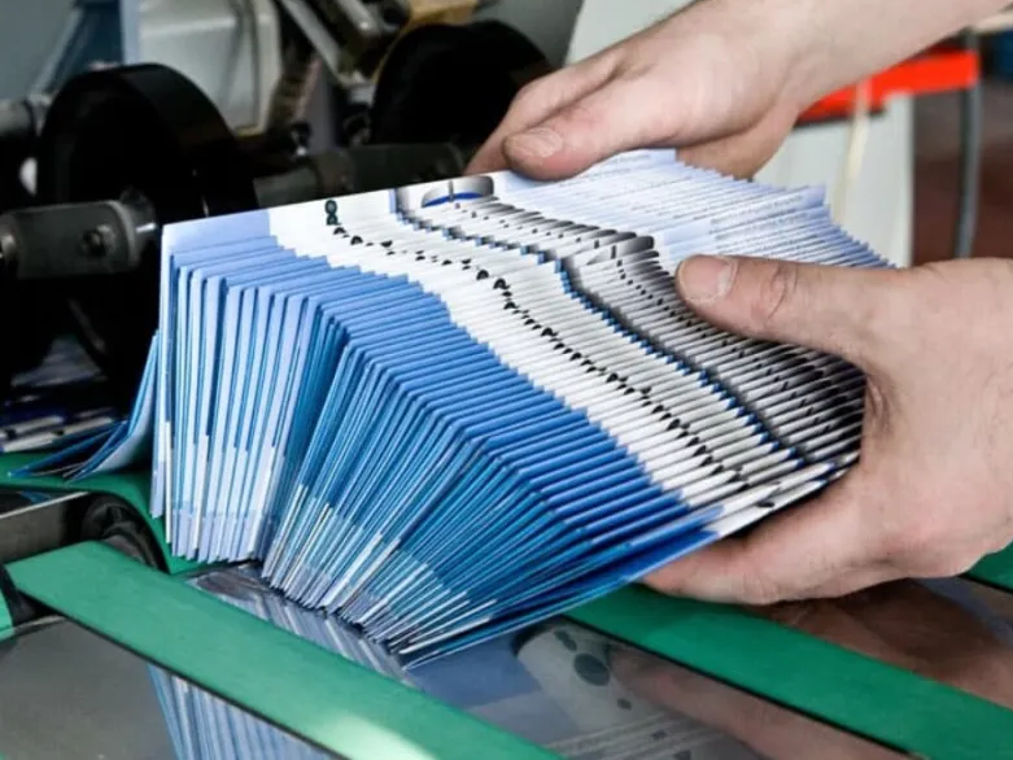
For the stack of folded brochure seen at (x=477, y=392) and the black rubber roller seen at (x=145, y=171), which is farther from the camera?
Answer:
black rubber roller
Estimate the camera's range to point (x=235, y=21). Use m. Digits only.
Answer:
1.271
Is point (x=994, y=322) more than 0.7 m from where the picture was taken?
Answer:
yes
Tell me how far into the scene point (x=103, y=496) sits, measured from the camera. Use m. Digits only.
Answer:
0.888
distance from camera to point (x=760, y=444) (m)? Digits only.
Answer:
0.861
